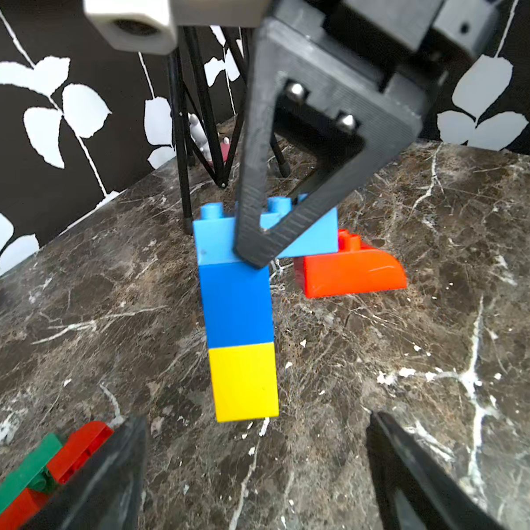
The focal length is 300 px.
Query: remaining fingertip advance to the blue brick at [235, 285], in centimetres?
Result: 5.2
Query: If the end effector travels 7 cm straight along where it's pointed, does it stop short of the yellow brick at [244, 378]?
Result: no
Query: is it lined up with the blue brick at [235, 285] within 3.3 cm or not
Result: yes
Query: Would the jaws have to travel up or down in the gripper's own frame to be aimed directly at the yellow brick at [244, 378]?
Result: down
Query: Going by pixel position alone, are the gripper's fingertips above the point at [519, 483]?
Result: yes
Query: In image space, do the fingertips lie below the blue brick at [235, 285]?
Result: yes
